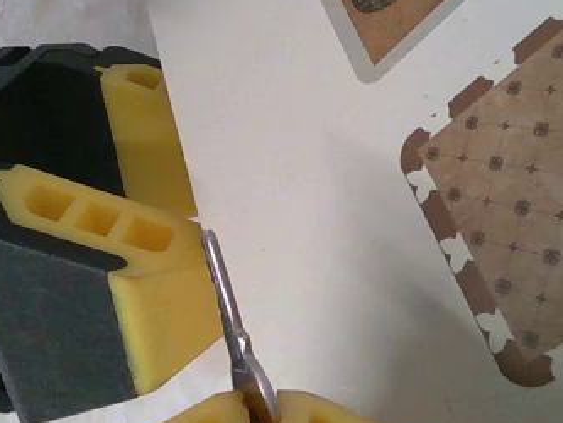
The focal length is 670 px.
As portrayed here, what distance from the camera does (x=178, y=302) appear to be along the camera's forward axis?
0.462 feet

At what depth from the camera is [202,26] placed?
14.9 cm

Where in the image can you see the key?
(232, 324)

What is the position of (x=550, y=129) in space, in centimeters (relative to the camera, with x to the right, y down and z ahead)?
(3.2, -1.0, 8.1)

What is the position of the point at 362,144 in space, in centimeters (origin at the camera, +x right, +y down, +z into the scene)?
(1.3, -1.0, 10.4)

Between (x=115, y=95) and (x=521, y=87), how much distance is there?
137mm

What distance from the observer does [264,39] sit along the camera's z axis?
0.130 metres

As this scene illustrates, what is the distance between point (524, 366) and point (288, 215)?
0.158 ft

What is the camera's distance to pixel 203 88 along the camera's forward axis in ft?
0.475

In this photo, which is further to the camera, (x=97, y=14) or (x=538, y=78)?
(x=97, y=14)

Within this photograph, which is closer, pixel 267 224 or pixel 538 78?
pixel 538 78

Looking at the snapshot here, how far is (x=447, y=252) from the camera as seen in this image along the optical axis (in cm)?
8.9

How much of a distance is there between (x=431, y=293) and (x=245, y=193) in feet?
0.159

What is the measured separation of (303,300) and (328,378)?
0.013m

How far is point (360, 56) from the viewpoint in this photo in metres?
0.107

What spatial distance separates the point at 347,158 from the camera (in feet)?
0.347

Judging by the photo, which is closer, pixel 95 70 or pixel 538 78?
pixel 538 78

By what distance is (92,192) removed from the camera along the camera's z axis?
0.148m
